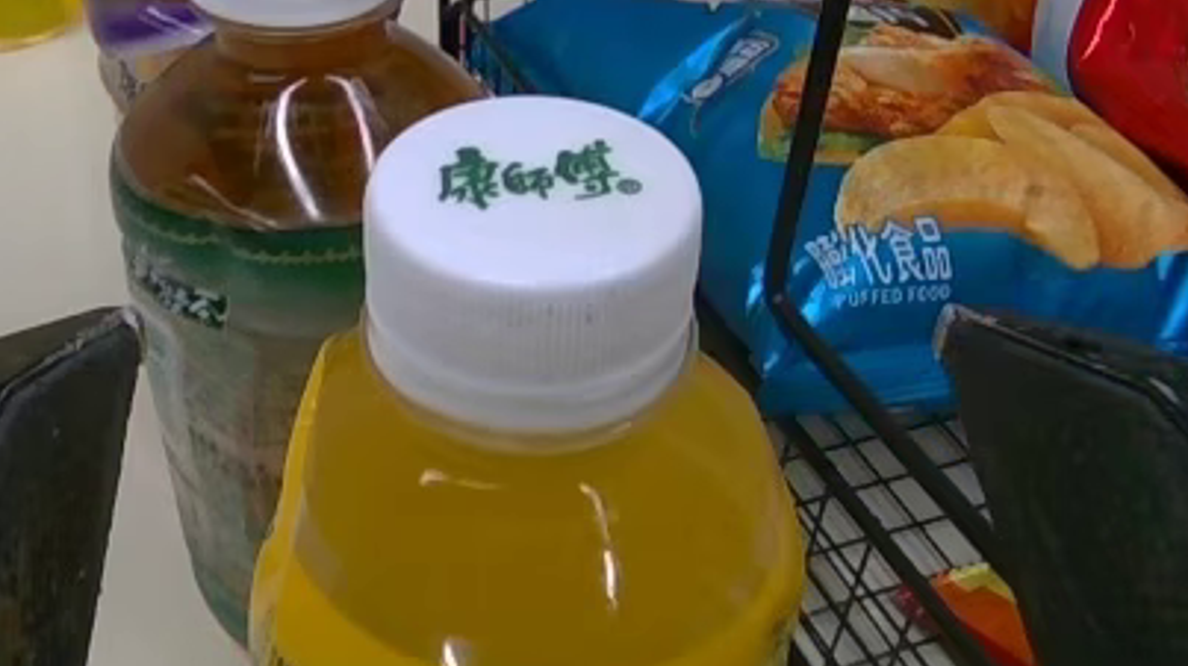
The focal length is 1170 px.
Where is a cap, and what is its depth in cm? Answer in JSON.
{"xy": [532, 219], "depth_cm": 10.0}
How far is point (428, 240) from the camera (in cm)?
9.8
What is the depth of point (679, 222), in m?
0.099
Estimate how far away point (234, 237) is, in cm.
16.7
